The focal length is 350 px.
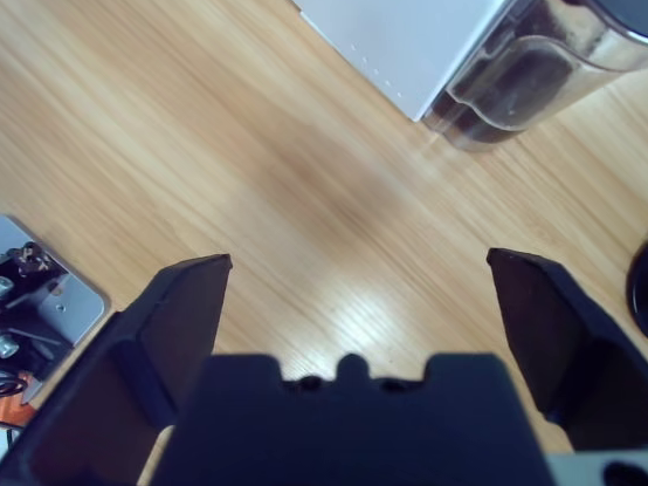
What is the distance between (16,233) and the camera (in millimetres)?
274

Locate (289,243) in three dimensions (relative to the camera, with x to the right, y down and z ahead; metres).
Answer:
(-0.028, 0.000, 0.286)

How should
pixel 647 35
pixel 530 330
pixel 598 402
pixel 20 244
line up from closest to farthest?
pixel 598 402 → pixel 530 330 → pixel 647 35 → pixel 20 244

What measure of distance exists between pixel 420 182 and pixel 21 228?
310 mm

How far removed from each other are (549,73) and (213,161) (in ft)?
0.755

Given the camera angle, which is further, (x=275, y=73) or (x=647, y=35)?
(x=275, y=73)

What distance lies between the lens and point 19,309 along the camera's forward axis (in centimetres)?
25.2

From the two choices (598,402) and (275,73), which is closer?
(598,402)

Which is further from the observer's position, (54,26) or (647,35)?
(54,26)

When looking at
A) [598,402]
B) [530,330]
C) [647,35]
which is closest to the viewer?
[598,402]

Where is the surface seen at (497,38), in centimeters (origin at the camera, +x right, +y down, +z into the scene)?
(8.6, -10.1, 17.3)

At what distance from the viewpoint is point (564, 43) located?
14.8 centimetres

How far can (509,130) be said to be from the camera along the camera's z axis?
0.776ft

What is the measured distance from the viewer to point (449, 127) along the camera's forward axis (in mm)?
269

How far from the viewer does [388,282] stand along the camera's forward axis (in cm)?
28.7

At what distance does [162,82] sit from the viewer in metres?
0.288

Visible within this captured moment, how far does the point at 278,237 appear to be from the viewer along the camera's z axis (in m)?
0.286

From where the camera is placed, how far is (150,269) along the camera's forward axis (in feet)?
0.929

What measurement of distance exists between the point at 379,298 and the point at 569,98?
7.18 inches

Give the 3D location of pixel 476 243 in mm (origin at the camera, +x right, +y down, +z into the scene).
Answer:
(130, 0, 289)

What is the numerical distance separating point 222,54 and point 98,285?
0.668 feet

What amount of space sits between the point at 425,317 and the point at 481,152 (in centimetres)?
14.7

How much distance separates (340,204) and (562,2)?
18.3 cm
